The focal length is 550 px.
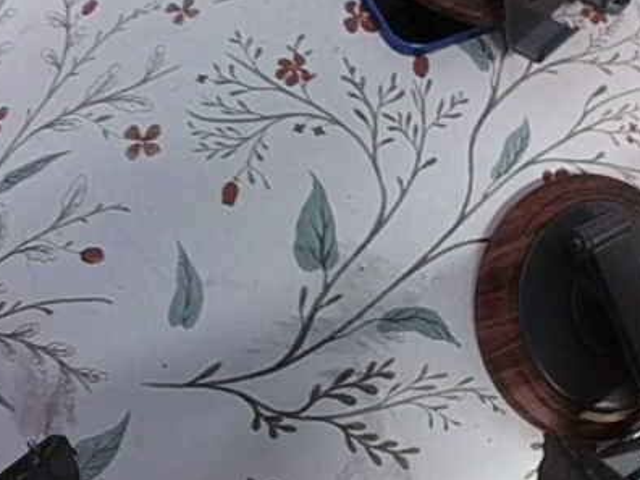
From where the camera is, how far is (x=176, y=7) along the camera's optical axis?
0.190 metres

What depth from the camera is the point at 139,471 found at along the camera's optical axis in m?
0.154

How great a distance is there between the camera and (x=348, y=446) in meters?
0.161

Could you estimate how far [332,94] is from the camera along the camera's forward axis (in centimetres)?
18.6

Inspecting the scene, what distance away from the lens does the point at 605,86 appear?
0.196 meters

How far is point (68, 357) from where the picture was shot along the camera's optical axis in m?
0.160

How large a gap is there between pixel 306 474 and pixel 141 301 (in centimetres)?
7.4

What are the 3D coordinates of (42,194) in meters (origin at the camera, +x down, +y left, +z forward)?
(-0.014, 0.094, 0.171)

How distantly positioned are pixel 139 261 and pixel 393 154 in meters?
0.090

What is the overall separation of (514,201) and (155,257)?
4.77 inches

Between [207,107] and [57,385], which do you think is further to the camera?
[207,107]

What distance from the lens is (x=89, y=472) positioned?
0.153 metres

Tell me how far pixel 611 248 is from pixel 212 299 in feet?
0.408

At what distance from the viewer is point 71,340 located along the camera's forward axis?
162 mm

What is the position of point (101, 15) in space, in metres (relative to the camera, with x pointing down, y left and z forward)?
(-0.085, 0.084, 0.187)

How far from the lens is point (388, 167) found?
0.181m

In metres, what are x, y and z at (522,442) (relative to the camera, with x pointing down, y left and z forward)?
(0.066, -0.066, 0.164)

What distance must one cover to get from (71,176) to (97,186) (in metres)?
0.011

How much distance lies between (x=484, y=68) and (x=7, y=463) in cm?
21.7

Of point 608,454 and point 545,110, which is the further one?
point 545,110

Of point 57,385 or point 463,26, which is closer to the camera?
point 57,385
